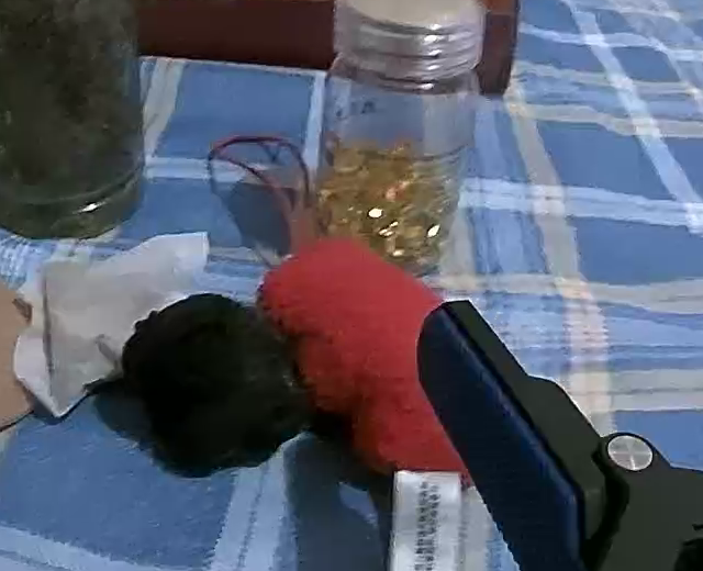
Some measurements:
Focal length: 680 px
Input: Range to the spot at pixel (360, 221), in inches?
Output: 8 in
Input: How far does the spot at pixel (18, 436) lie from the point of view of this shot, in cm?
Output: 15 cm
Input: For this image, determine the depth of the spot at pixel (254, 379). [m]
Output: 0.14 m
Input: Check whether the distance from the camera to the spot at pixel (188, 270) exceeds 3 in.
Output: yes
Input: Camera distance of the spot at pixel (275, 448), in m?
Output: 0.15 m
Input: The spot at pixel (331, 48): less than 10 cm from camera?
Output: no
